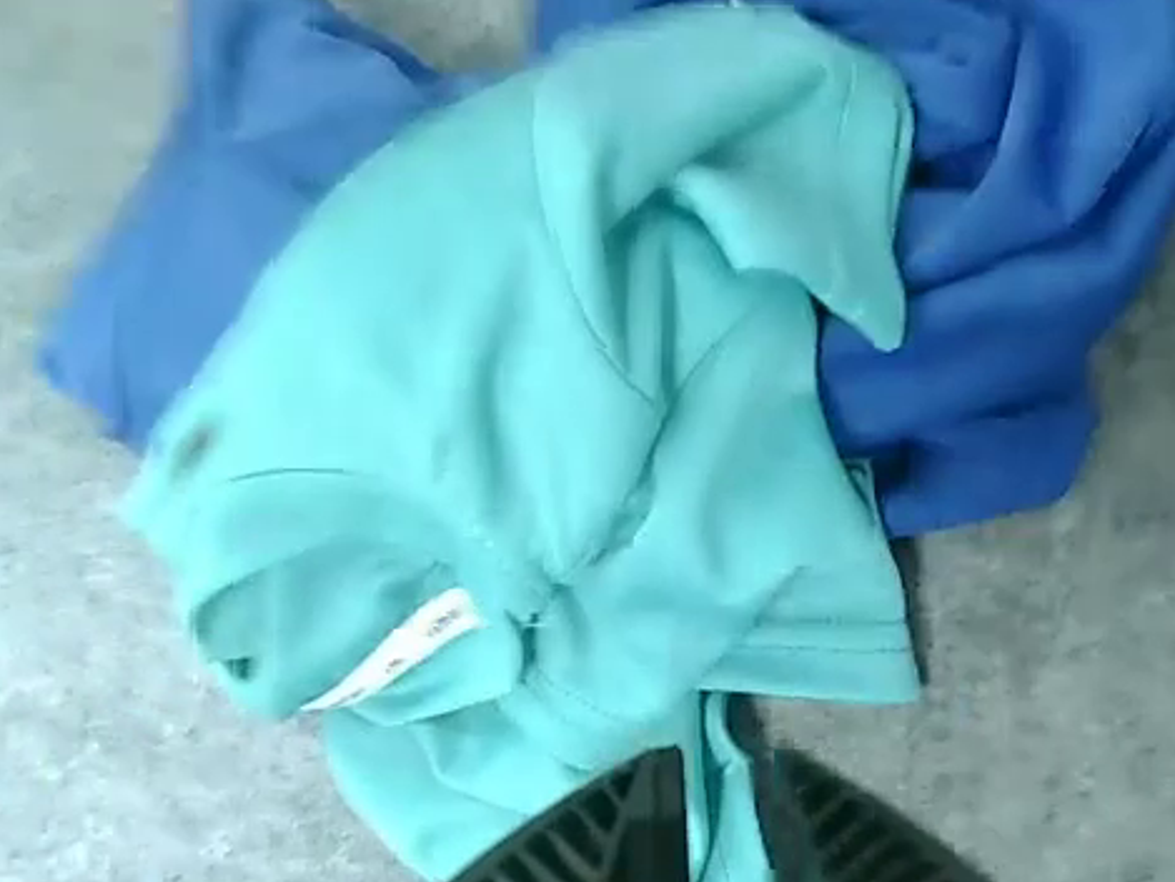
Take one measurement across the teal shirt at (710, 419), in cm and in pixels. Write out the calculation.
Actual size ≈ 18.2 cm
Opposite edges: (382, 836), (903, 175)
Size in the image = sqrt((903 - 382)^2 + (836 - 175)^2) = 842 px
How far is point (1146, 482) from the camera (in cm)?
24.8
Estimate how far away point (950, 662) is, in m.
0.255
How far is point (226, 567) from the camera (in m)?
0.216
